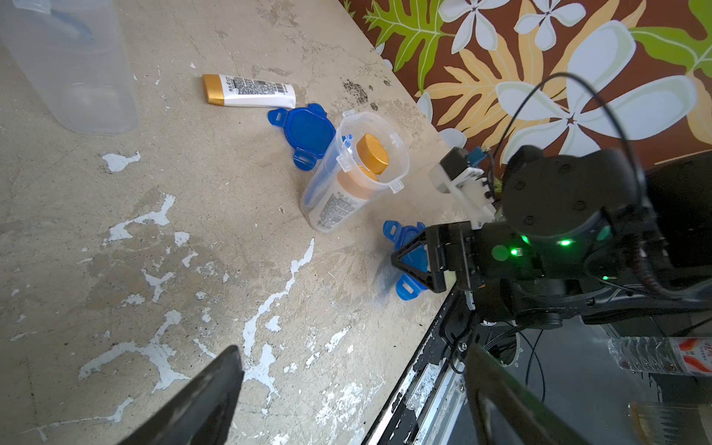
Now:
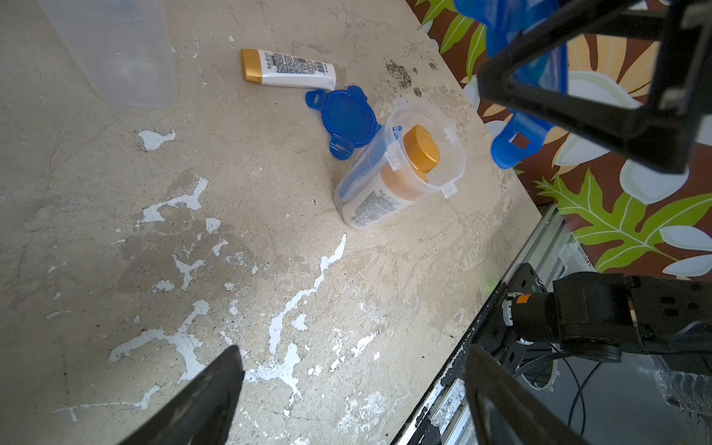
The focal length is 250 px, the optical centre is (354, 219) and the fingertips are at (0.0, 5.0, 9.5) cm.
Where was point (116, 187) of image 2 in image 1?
[80, 208]
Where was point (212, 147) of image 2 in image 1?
[178, 165]
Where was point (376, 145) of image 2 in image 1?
[331, 153]
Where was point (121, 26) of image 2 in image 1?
[83, 59]
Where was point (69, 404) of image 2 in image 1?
[38, 423]
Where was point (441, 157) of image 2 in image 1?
[390, 159]
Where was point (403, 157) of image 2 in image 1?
[352, 161]
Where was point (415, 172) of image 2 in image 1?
[365, 173]
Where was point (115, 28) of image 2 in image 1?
[77, 61]
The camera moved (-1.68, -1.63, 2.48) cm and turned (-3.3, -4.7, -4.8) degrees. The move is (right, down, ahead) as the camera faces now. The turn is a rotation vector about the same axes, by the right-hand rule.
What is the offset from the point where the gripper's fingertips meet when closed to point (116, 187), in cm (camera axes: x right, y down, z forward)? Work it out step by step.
Same point in image 1: (80, 208)
Lens distortion: small, but non-square pixels can throw off triangulation
Depth by eye ≈ 22.4 cm
Right of the camera ≈ -21.3 cm
Down from the camera ≈ -2.7 cm
From the fingertips = (right, down, depth) - fingertips = (-21.3, -2.7, 22.4) - (0.0, 5.0, 9.5) = (-21.3, -7.7, 12.9) cm
Would closing now pinch that exact spot? no
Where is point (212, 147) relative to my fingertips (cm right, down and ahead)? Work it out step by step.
Same point in image 1: (178, 165)
Lens distortion: small
With the camera's turn undone = (178, 165) rotated by (3.3, 4.7, 4.8) degrees = (210, 140)
Parallax in y = 140 - 147 = -7 px, too small to triangulate
Depth by eye ≈ 27.1 cm
Right of the camera ≈ -15.4 cm
Down from the camera ≈ -7.4 cm
From the fingertips = (right, down, depth) - fingertips = (-15.4, -7.4, 27.1) - (0.0, 5.0, 9.5) = (-15.4, -12.4, 17.6) cm
Would closing now pinch that exact spot? no
